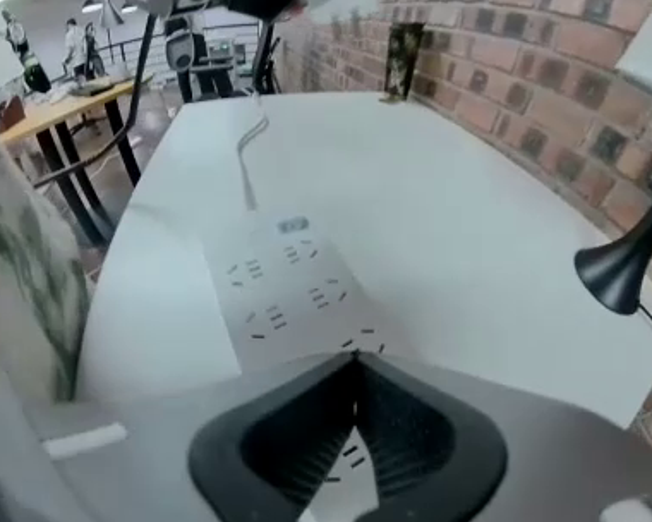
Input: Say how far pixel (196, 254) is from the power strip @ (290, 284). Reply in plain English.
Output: approx 0.105 metres
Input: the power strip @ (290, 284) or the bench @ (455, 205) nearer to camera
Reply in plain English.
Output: The power strip is closer to the camera.
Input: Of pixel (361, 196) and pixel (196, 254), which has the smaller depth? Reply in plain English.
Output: Looks like pixel (196, 254).
